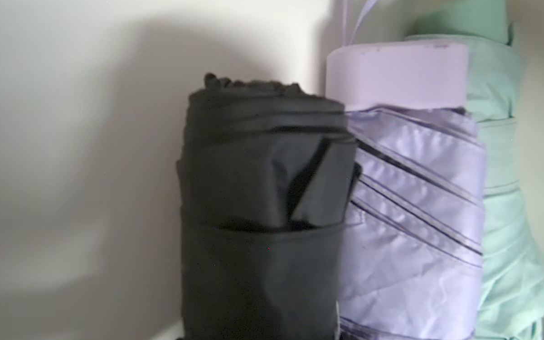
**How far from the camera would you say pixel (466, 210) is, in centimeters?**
9.7 centimeters

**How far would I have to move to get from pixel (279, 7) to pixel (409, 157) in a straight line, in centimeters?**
6.5 centimeters

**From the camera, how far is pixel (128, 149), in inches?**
3.4 inches

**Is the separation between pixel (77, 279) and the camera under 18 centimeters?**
yes

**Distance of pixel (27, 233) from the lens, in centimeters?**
7.7 centimeters

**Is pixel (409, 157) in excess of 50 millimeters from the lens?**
yes

